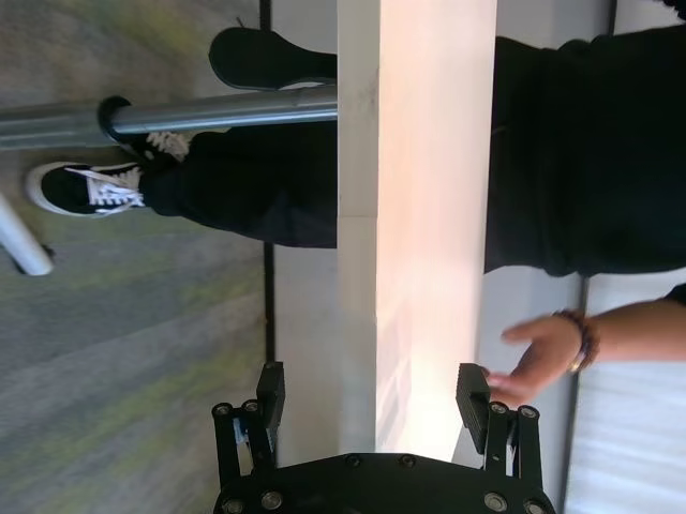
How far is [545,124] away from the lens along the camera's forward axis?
1.940 feet

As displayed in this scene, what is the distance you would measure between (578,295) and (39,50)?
1320 mm

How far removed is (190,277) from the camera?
115.9cm

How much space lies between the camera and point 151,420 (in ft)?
3.493

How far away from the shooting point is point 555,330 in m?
0.500

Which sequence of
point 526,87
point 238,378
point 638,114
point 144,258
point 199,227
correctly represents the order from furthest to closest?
1. point 238,378
2. point 199,227
3. point 144,258
4. point 526,87
5. point 638,114

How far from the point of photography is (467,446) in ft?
4.209

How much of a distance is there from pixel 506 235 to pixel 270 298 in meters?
1.018

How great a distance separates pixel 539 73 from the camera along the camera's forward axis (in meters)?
0.610

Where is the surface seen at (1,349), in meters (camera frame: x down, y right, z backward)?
(0.160, -0.604, -0.740)

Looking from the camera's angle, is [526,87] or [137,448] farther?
[137,448]

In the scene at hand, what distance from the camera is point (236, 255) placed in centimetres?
133.6

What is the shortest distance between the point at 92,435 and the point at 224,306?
491mm

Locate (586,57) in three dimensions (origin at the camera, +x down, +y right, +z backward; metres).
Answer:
(-0.287, 0.346, -0.593)

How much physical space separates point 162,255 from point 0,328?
38.1cm

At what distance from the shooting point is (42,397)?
81.1cm

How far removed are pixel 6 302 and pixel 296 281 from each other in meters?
0.840

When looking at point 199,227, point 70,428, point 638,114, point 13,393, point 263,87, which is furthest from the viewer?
point 199,227

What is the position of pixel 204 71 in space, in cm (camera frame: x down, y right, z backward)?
(-51.8, -38.1, -115.3)

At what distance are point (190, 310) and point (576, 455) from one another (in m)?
1.136

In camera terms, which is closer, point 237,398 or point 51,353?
point 51,353

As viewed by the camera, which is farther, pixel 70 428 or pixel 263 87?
pixel 70 428

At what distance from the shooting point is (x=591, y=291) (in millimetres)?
1092
